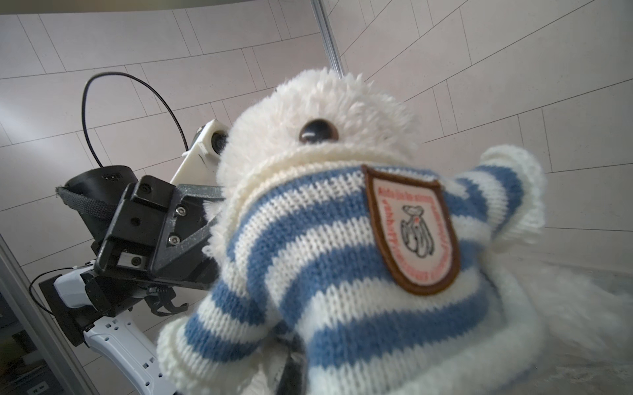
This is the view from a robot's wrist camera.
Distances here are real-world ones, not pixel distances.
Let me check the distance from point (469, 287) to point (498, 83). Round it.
approximately 63 cm
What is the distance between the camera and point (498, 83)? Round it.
approximately 49 cm
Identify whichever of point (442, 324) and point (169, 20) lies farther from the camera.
point (169, 20)
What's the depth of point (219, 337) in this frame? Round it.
approximately 8 cm
